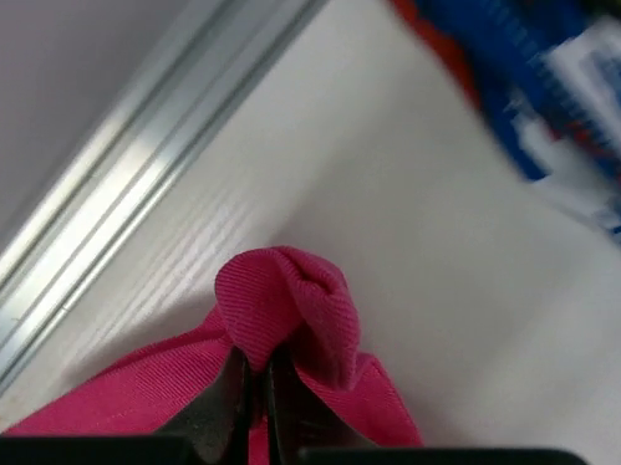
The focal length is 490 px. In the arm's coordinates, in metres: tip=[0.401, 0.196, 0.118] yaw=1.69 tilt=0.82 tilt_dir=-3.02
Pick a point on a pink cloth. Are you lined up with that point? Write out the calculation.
Pink cloth: pixel (146, 391)
Spot straight below the gripper: (258, 316)
Gap right in the image ≈ -0.049 m
Gap up in the image ≈ -0.027 m
Image right, in the arm's axes = (cos(yaw), sin(yaw)) = (cos(1.69), sin(1.69)) = (-0.119, 0.993)
Image up, in the arm's axes = (-sin(yaw), cos(yaw)) = (-0.993, -0.119)
Move = gap right × image right + gap up × image up = -0.049 × (-0.119, 0.993) + (-0.027) × (-0.993, -0.119) = (0.033, -0.045) m
Goal = tip + move = (0.401, 0.196) + (0.033, -0.045) = (0.434, 0.151) m
Distance to move = √(0.033² + (-0.045)²) = 0.056 m
Lined up (within 0.02 m)? 0.056 ≥ 0.02, so no
